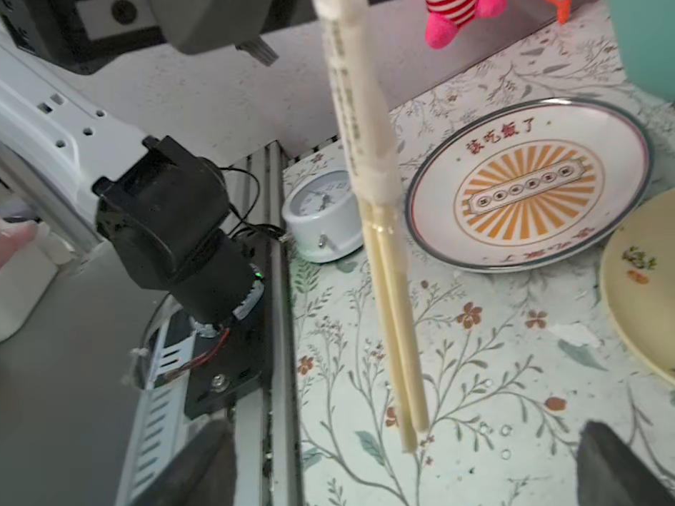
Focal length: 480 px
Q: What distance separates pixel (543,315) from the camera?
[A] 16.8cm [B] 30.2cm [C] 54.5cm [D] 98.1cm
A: [B] 30.2cm
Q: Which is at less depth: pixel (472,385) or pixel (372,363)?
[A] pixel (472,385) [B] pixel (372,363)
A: [A] pixel (472,385)
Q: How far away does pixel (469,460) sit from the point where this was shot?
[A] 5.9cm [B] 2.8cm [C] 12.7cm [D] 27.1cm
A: [D] 27.1cm
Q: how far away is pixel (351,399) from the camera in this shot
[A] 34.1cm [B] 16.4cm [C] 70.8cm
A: [A] 34.1cm
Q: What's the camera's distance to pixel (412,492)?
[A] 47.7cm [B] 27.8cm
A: [B] 27.8cm
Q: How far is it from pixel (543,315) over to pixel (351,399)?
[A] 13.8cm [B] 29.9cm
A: [A] 13.8cm
